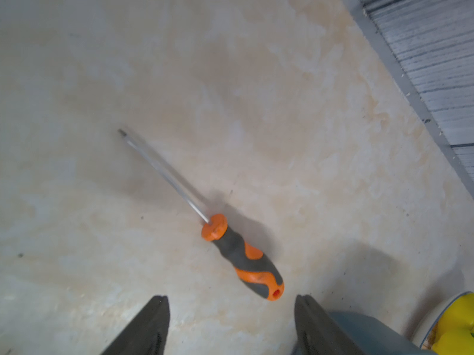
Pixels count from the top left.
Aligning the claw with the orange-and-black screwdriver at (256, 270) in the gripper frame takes 21 millimetres to the right and 20 millimetres down.
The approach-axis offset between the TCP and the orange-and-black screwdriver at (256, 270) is 34 millimetres.
